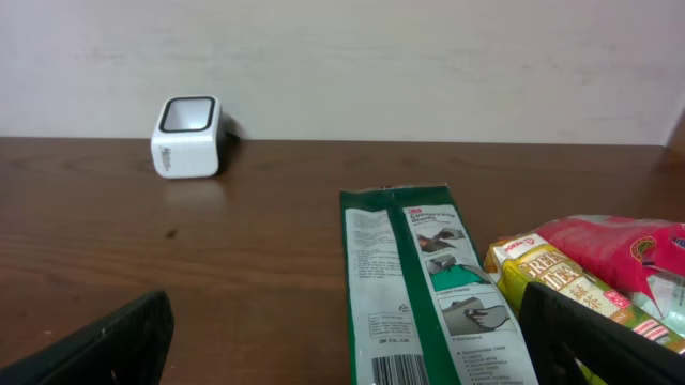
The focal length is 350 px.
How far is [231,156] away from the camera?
1.850ft

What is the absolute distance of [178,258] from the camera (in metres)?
0.358

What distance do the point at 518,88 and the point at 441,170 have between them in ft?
0.658

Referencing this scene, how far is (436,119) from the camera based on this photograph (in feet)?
1.962

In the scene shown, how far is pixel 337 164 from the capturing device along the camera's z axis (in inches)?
21.36

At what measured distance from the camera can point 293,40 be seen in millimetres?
538

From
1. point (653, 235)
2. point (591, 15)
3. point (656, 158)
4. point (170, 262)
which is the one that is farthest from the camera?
point (656, 158)

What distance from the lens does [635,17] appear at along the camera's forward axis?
0.513 metres

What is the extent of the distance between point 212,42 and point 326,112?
8.31 inches

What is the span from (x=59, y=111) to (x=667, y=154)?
3.450 feet

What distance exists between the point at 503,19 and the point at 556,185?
25.8cm

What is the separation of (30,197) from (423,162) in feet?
1.820

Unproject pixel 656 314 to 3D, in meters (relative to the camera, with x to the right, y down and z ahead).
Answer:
(0.232, 0.091, 0.251)

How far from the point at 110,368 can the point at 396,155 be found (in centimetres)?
52.7

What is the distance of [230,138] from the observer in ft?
2.045

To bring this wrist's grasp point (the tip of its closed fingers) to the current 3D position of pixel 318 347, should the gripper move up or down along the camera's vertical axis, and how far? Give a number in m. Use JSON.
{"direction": "down", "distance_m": 0.088}

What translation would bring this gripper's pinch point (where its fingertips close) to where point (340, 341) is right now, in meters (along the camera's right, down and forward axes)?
(0.002, 0.086, 0.182)

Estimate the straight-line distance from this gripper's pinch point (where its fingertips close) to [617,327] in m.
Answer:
0.062

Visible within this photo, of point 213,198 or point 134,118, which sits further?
point 134,118

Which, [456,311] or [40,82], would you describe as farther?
[40,82]

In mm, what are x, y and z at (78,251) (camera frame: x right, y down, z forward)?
(-277, 65, 366)

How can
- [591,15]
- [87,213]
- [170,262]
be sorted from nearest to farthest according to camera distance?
[170,262] → [87,213] → [591,15]

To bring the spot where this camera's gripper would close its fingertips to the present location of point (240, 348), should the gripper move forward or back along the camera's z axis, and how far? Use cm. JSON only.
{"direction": "forward", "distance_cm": 17.6}

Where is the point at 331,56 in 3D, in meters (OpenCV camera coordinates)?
(-0.012, -0.214, 0.549)

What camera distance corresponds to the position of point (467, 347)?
25.2 centimetres

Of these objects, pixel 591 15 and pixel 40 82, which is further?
pixel 40 82

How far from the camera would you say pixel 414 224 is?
1.265 ft
